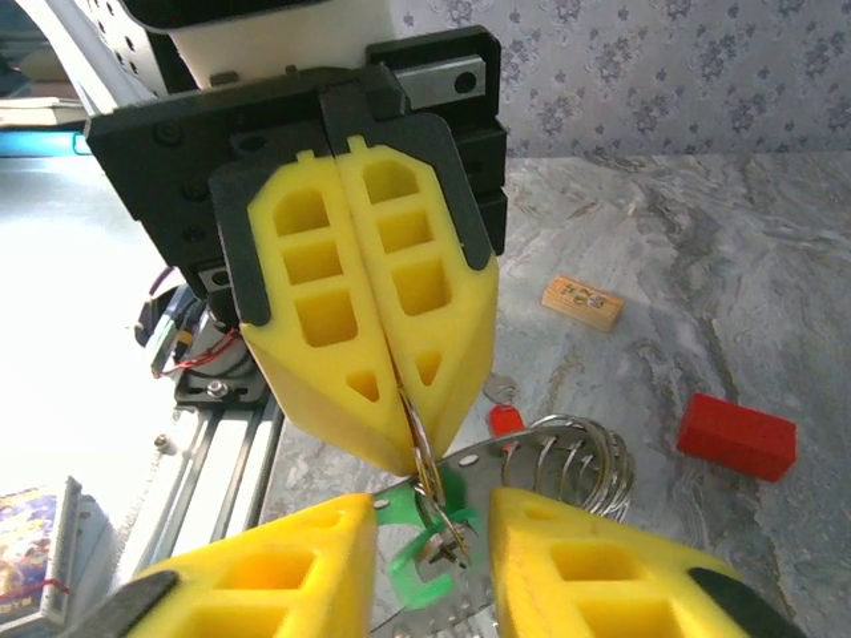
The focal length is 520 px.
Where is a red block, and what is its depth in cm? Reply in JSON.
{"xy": [738, 436], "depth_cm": 31.7}
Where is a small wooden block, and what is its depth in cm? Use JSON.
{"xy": [581, 301], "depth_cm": 42.9}
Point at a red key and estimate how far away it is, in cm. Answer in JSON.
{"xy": [504, 419], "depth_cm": 36.2}
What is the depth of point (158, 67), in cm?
20.3
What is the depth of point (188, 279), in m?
0.151
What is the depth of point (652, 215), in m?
0.532
